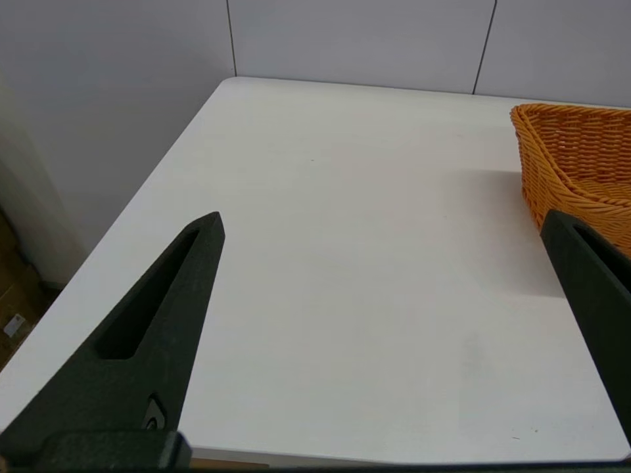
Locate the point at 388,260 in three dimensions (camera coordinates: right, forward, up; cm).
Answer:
(7.0, 40.1, -2.3)

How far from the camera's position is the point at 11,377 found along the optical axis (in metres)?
0.310

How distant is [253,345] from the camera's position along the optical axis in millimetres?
330

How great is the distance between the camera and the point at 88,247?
1.075 m

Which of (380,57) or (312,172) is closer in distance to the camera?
(312,172)

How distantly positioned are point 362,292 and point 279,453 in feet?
0.490

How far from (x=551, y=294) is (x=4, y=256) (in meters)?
1.192

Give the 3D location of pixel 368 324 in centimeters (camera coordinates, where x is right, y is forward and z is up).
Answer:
(4.4, 34.5, -7.3)

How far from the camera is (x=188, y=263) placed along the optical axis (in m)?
0.100

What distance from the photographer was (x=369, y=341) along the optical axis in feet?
1.091

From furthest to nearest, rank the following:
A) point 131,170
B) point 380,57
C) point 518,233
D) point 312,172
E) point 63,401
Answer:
1. point 131,170
2. point 380,57
3. point 312,172
4. point 518,233
5. point 63,401

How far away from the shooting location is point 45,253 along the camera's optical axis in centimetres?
111.5

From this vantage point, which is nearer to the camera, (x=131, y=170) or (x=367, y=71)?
(x=367, y=71)

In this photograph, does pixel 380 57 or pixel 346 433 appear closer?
pixel 346 433

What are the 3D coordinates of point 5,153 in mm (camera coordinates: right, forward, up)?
(-615, 909, 166)

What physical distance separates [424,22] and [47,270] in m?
1.090

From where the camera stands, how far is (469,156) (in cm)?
55.0

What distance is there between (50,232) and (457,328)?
1.026 meters

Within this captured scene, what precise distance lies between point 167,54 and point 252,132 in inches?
9.90

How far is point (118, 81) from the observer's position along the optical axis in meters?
0.749

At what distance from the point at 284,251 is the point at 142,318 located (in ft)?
1.045

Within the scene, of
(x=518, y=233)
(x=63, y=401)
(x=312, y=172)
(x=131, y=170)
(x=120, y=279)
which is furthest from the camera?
(x=131, y=170)

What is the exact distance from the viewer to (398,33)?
0.639 m
